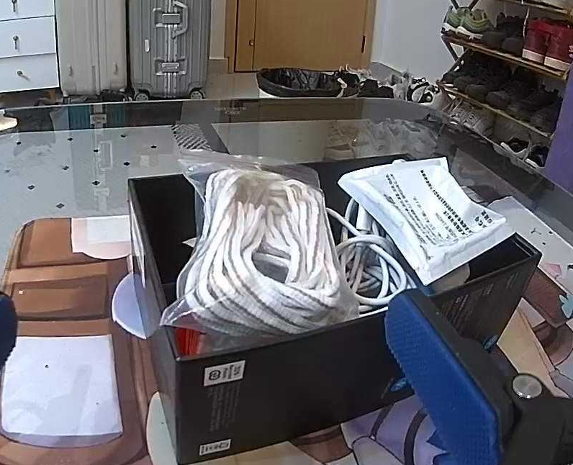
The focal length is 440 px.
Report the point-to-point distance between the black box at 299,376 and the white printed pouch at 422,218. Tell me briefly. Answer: Best guess: 9.9 centimetres.
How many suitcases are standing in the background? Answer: There are two suitcases standing in the background.
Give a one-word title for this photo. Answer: Storage
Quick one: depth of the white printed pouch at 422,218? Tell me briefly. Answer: About 20.6 centimetres.
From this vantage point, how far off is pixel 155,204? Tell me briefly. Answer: About 21.7 centimetres from the camera.
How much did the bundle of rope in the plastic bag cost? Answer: Can't tell from the photo.
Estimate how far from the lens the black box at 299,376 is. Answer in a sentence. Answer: I'd estimate 15.1 centimetres.
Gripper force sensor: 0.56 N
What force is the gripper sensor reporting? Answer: 0.56 N
